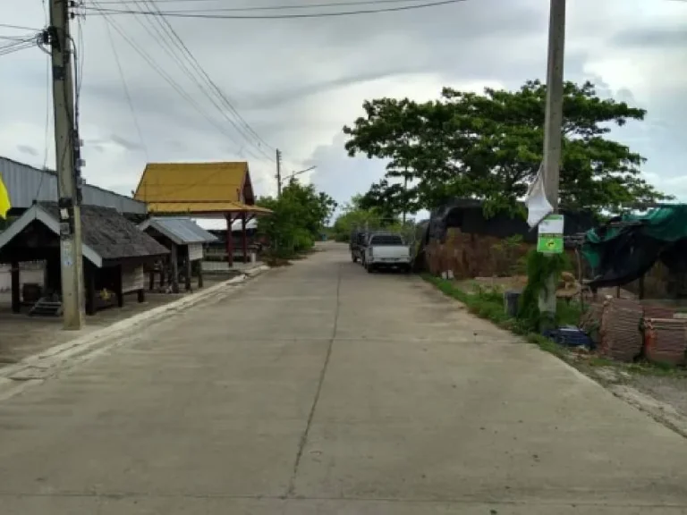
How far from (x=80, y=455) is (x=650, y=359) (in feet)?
26.6

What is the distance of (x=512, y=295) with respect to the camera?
1455 centimetres

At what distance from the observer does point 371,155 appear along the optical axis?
3173cm

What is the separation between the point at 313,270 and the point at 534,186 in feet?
73.5

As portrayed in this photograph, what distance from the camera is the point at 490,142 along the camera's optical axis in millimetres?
25453

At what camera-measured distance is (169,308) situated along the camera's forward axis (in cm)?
1761

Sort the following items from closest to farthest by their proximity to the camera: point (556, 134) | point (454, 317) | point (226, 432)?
point (226, 432)
point (556, 134)
point (454, 317)

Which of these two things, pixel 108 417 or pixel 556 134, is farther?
pixel 556 134

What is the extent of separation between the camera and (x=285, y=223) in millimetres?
45781

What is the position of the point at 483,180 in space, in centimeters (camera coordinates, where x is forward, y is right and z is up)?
(2647, 546, 302)

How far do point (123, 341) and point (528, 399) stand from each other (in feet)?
25.1

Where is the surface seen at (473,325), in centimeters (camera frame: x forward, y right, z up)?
(1443, 277, -144)

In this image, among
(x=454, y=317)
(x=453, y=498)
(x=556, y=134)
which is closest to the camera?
(x=453, y=498)

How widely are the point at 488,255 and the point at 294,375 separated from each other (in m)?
19.2

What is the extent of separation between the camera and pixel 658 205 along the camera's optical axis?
13.2 m

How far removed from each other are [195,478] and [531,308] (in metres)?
9.44

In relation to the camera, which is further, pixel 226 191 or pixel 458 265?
pixel 226 191

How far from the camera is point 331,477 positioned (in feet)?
16.9

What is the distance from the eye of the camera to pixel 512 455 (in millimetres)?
5703

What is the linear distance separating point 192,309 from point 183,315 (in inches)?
48.0

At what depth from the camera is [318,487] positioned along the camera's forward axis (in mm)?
4949

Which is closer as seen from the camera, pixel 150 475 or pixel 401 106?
pixel 150 475

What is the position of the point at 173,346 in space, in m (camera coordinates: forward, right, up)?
(11.78, -2.94, -1.55)
